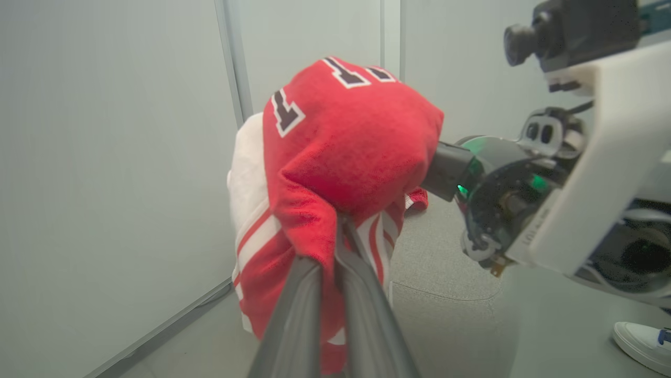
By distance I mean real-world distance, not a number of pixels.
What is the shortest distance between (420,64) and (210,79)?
2.940ft

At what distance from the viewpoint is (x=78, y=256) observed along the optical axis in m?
0.487

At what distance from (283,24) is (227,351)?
0.955 meters

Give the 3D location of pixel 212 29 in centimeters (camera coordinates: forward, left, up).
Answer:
(64.0, 31.1, 38.7)

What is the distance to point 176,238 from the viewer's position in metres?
0.658

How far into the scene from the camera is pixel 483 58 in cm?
102.8

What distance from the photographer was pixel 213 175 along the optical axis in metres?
0.721

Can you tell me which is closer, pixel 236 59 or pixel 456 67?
pixel 236 59

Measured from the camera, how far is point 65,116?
43.5 centimetres

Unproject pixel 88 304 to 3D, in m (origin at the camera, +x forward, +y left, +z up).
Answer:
(0.511, 0.517, -0.260)

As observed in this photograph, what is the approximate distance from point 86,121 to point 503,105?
1328 millimetres

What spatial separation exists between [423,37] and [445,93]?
258mm

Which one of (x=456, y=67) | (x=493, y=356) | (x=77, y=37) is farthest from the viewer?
(x=456, y=67)

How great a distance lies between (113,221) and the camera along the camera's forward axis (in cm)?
53.1

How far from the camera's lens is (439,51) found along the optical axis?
109.2cm

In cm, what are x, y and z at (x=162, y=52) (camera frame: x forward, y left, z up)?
(55.4, 38.1, 28.6)

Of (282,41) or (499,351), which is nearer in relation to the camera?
(499,351)

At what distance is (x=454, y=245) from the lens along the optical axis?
0.435 metres

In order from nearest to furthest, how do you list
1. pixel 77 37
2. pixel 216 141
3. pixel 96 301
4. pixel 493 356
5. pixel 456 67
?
pixel 493 356, pixel 77 37, pixel 96 301, pixel 216 141, pixel 456 67

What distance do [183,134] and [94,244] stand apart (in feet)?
0.984

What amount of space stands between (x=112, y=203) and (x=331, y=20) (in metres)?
0.940

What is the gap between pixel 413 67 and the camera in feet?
3.842

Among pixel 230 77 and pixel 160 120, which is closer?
pixel 160 120
